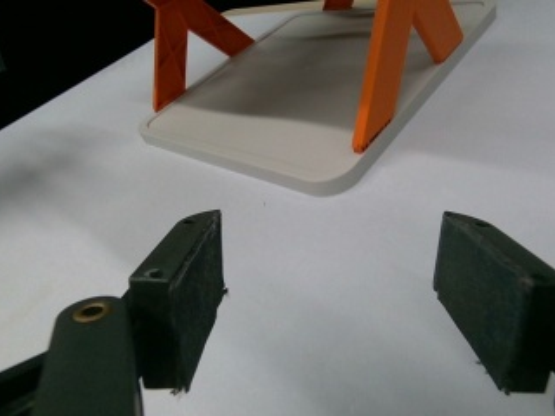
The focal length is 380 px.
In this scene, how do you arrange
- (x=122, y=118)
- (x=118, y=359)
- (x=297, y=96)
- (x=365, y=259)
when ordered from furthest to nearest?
(x=122, y=118), (x=297, y=96), (x=365, y=259), (x=118, y=359)

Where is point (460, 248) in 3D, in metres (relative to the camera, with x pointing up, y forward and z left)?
(-0.010, 0.088, -0.044)

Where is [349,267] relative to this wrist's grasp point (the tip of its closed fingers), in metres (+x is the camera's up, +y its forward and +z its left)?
(-0.022, 0.067, -0.021)

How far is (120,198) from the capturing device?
29.9 centimetres

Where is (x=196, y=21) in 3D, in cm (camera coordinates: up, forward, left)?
(18.4, 37.3, 7.9)

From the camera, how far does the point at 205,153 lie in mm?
287

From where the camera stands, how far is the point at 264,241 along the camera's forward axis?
21.1 centimetres

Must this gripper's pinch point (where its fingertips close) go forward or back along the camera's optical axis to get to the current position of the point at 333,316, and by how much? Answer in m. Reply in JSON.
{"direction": "forward", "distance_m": 0.051}

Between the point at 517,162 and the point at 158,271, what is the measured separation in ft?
0.632

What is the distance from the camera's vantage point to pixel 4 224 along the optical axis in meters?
0.332

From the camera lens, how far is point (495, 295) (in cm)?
7.3

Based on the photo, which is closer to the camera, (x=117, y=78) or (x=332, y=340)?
(x=332, y=340)

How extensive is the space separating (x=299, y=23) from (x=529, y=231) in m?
0.363

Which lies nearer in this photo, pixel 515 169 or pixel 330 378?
pixel 330 378

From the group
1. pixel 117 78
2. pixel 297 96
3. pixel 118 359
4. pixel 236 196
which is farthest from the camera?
pixel 117 78

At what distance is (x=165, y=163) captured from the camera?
0.316m

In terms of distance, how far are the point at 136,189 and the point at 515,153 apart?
26.0 cm

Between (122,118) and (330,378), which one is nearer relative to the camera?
(330,378)

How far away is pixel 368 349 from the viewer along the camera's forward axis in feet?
0.484

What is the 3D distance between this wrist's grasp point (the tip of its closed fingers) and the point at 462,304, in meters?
0.042

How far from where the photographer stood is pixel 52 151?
1.374 feet

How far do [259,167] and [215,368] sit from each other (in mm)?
127

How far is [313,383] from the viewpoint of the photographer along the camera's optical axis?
14.5cm

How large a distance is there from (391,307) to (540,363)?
0.299ft

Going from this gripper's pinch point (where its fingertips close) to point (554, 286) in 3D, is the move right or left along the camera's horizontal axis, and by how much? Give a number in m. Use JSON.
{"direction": "right", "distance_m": 0.034}

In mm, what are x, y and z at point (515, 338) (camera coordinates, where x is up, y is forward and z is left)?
(-24, 67, -44)

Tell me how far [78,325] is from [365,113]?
18.4cm
